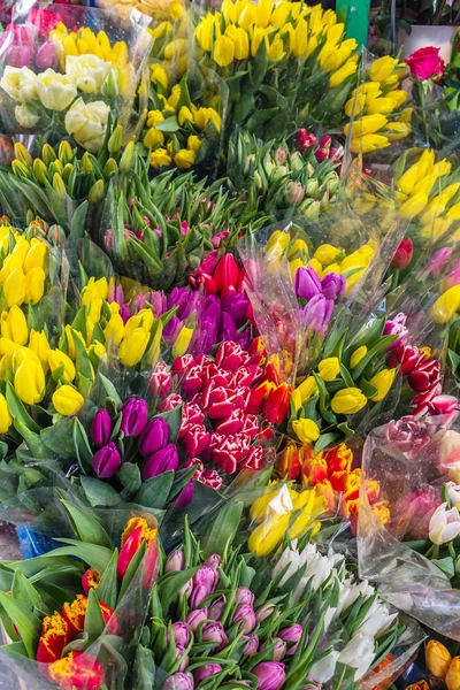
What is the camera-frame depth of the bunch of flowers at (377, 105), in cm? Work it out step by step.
Edge pixels: (377, 58), (377, 150)
Real span across the line of sight ≈ 19.5 cm
Apparent span = 150 - 58 = 92 px
Focal length ≈ 740 px
Distance from the camera = focal length × real span / apparent span = 740 × 19.5 / 92 = 156.8 cm
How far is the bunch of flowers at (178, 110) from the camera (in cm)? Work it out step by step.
Edge pixels: (194, 65), (194, 168)
Real span across the line of sight ≈ 21.0 cm
Apparent span = 168 - 65 = 103 px
Distance from the camera = focal length × real span / apparent span = 740 × 21.0 / 103 = 150.9 cm
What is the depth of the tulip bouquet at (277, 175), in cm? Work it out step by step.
Edge pixels: (225, 175), (339, 175)
Real span across the line of sight ≈ 22.0 cm
Apparent span = 339 - 225 = 114 px
Distance from the camera = focal length × real span / apparent span = 740 × 22.0 / 114 = 142.8 cm
